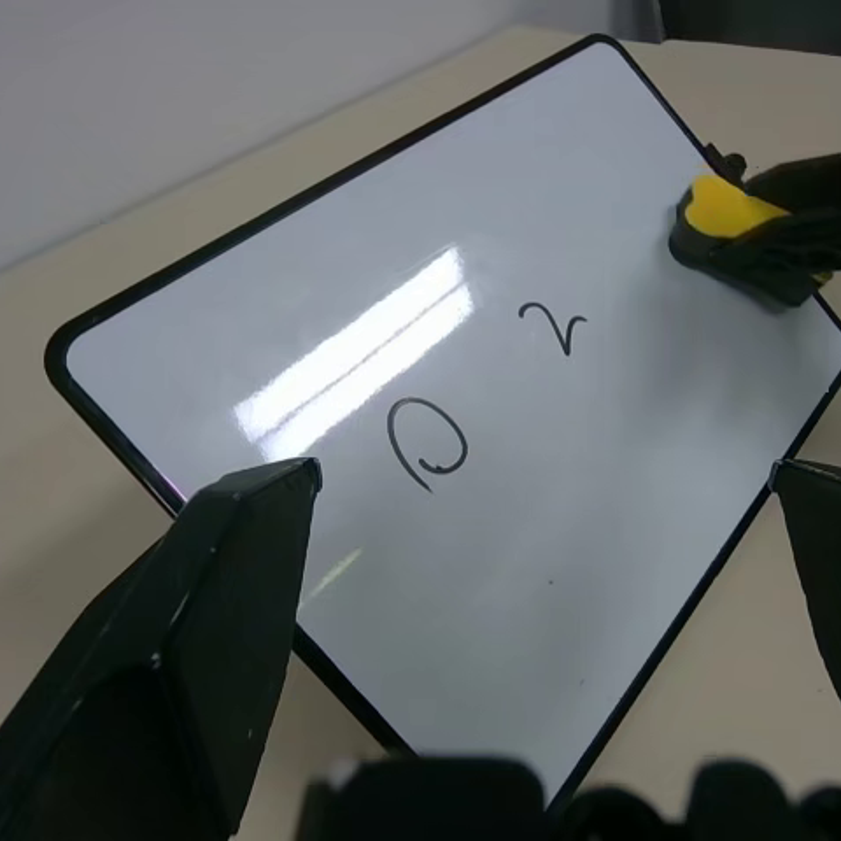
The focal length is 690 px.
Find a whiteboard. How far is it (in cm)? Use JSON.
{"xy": [545, 412], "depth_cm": 24.6}
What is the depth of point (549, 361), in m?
0.253
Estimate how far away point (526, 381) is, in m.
0.246
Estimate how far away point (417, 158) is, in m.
0.251
